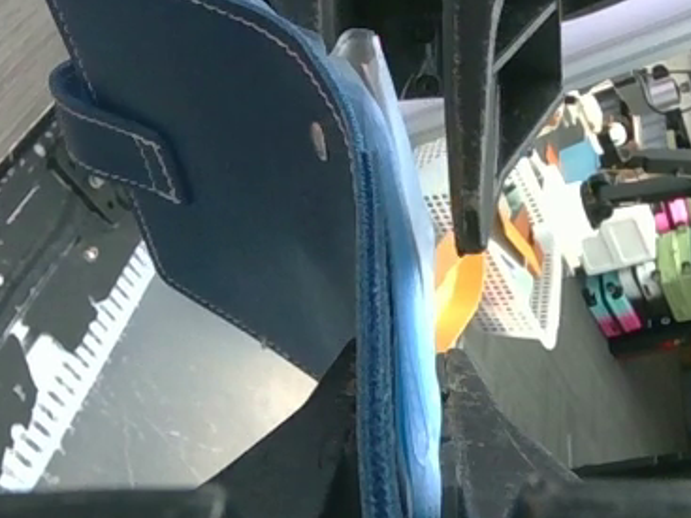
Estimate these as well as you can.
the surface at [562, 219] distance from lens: 145.9 centimetres
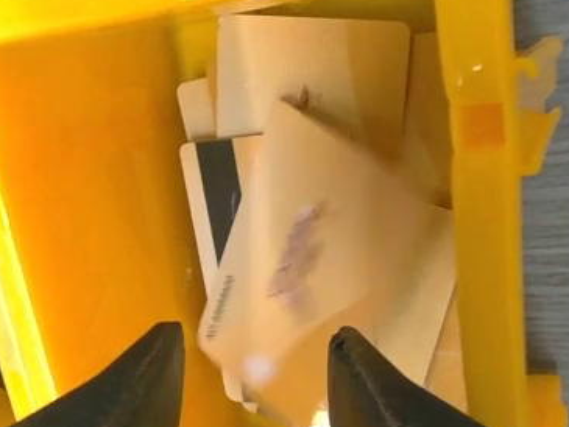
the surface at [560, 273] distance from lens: 18.1 centimetres
